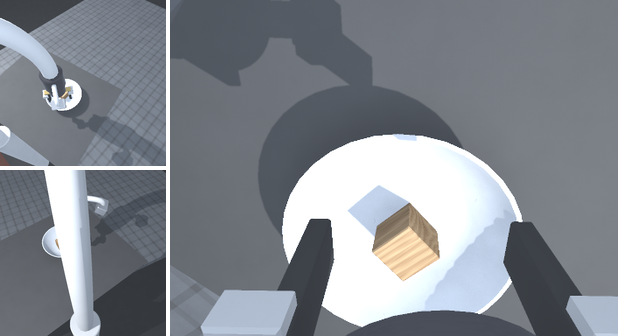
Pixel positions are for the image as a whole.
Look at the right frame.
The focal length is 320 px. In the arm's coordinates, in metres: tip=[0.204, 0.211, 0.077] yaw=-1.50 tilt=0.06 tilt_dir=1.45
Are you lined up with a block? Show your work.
Block: at (406, 242)
Spot straight below the gripper: (418, 157)
Error right in the image ≈ -0.006 m
Error up in the image ≈ -0.053 m
Image right, in the arm's axes = (cos(yaw), sin(yaw)) = (cos(-1.50), sin(-1.50)) = (0.071, -0.997)
Image up, in the arm's axes = (-sin(yaw), cos(yaw)) = (0.997, 0.071)
Move = error right · image right + error up · image up = -0.006 · (0.071, -0.997) + (-0.053) · (0.997, 0.071) = (-0.053, 0.002) m
Target = tip + move = (0.204, 0.211) + (-0.053, 0.002) = (0.151, 0.213) m
Distance to move = √((-0.053)² + 0.002²) = 0.053 m
Lined up (within 0.02 m)? 0.053 ≥ 0.02, so no
